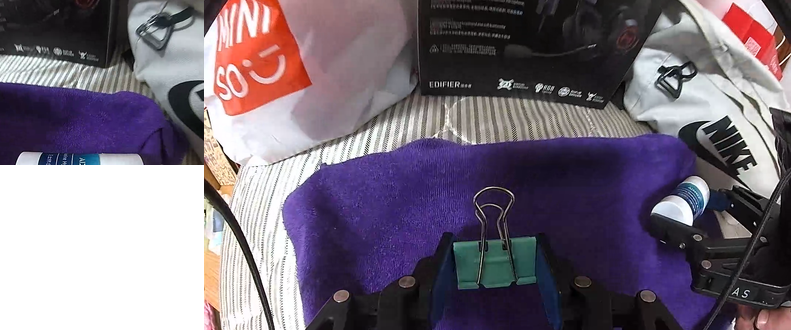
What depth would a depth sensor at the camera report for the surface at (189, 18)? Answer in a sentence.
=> The picture puts the surface at (189, 18) at a depth of 128 mm.
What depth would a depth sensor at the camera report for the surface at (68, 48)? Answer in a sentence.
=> The picture puts the surface at (68, 48) at a depth of 208 mm.
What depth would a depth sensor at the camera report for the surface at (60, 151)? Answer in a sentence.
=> The picture puts the surface at (60, 151) at a depth of 134 mm.
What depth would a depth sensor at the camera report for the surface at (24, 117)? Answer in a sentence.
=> The picture puts the surface at (24, 117) at a depth of 148 mm.
